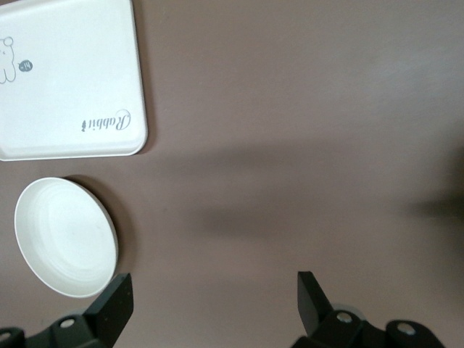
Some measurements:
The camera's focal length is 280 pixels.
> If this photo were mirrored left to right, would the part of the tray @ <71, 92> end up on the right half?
Yes
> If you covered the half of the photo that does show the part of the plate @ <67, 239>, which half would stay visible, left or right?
Right
